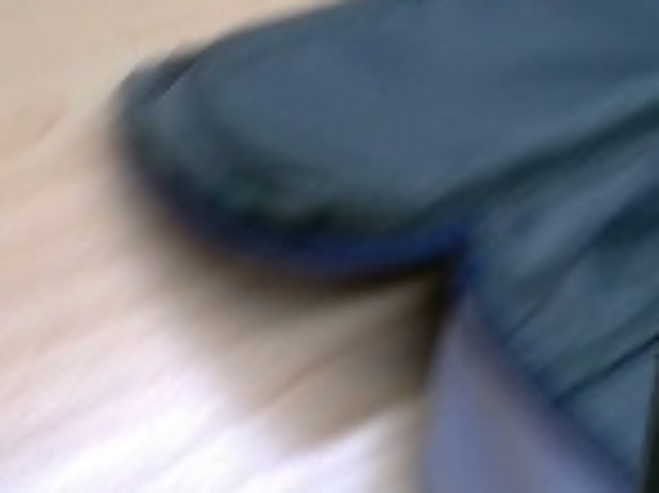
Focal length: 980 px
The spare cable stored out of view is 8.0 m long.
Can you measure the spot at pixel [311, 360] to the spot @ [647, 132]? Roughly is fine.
I'd say 0.09 metres.

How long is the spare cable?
8.0 m

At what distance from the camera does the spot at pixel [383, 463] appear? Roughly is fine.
I'd estimate 0.19 metres.

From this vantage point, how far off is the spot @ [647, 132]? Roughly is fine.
It's roughly 0.22 metres from the lens.

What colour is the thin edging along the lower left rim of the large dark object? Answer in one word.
blue

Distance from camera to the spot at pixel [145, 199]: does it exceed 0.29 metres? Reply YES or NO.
NO

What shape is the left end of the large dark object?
rounded

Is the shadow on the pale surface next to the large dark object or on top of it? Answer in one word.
next

